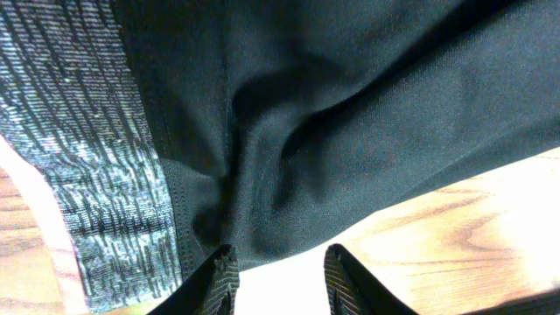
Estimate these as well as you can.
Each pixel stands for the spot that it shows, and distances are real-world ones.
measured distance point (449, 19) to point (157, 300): 19 centimeters
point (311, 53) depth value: 10 centimeters
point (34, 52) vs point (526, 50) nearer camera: Point (34, 52)
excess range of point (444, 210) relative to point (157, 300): 3 centimeters
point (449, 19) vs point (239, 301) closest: Point (449, 19)
